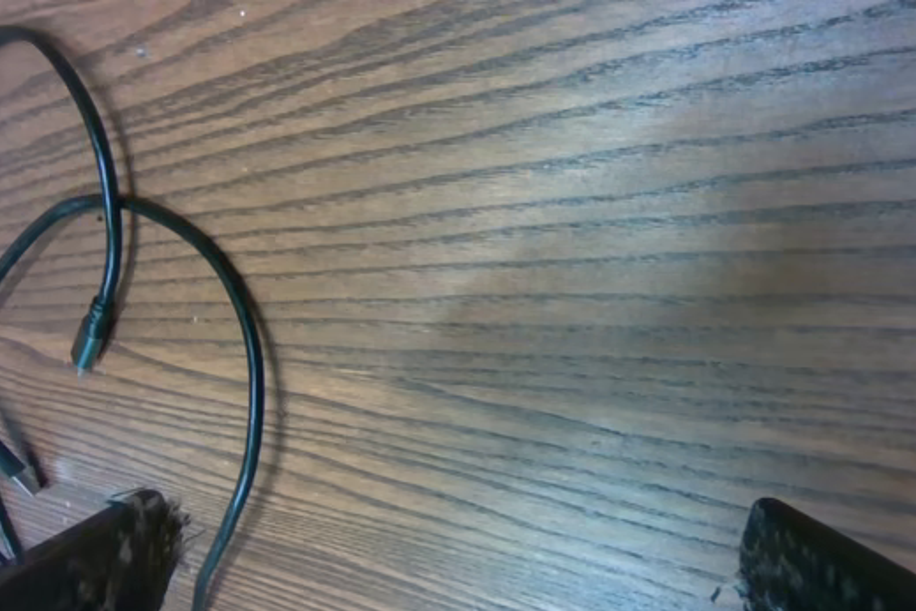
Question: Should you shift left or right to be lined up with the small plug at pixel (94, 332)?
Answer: Left

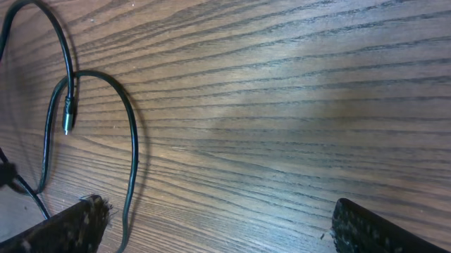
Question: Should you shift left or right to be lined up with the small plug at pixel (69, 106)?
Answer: Left

